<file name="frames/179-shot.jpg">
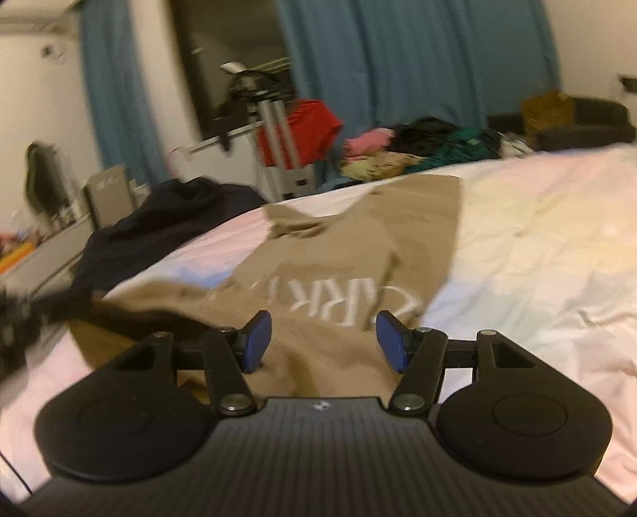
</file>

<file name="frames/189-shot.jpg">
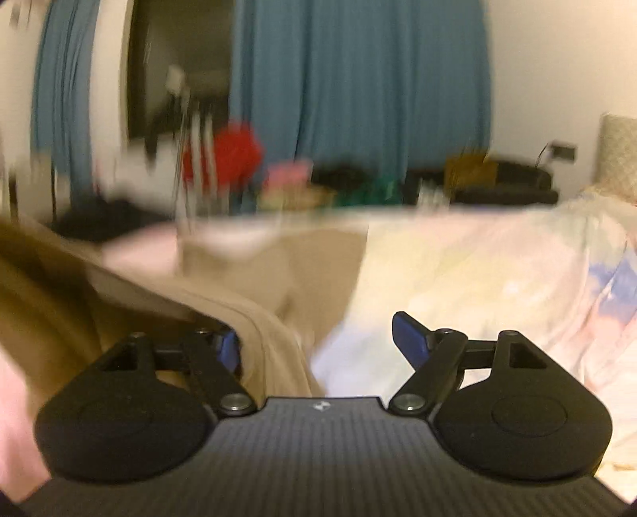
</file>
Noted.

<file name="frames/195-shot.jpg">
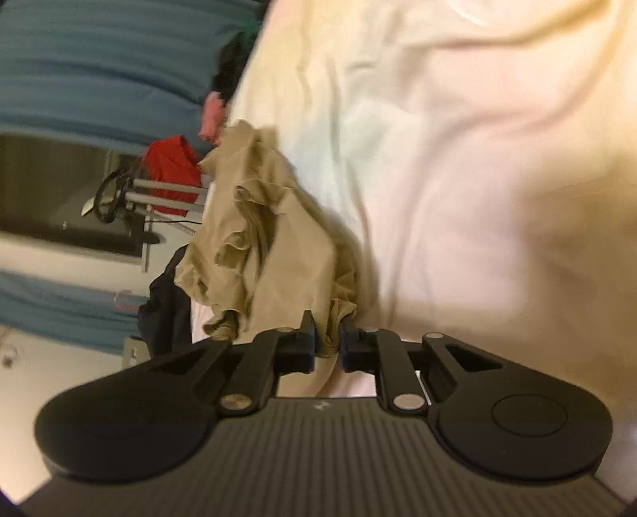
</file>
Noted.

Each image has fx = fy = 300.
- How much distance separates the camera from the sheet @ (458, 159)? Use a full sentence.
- The sheet @ (458, 159) lies at roughly 13 cm from the camera.
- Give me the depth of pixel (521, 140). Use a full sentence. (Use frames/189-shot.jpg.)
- Looking through the camera, pixel (521, 140) is about 141 cm away.
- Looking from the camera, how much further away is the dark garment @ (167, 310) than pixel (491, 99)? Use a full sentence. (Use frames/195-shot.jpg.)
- Along the viewing axis, the dark garment @ (167, 310) lies beyond pixel (491, 99) by 48 cm.
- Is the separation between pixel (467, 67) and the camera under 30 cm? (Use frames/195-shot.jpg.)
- yes
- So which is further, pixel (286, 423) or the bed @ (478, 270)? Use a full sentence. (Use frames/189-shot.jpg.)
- Of the two, pixel (286, 423) and the bed @ (478, 270), the farther is the bed @ (478, 270).
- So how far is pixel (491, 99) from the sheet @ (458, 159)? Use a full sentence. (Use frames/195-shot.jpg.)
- Measured point to point, pixel (491, 99) and the sheet @ (458, 159) are 3 cm apart.
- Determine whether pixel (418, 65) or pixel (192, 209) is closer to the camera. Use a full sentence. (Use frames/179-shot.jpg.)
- Between pixel (418, 65) and pixel (192, 209), the one closer to the camera is pixel (192, 209).
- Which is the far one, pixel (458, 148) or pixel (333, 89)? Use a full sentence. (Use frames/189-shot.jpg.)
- Checking pixel (458, 148) against pixel (333, 89), the farther from the camera turns out to be pixel (458, 148).
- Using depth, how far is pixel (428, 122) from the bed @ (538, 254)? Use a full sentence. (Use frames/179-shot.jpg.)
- Measured point to point, pixel (428, 122) and the bed @ (538, 254) are 122 cm apart.
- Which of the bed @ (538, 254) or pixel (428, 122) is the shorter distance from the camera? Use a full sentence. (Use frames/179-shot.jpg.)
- Comparing the bed @ (538, 254) and pixel (428, 122), the smaller distance from the camera belongs to the bed @ (538, 254).
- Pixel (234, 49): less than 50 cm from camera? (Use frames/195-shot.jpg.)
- no
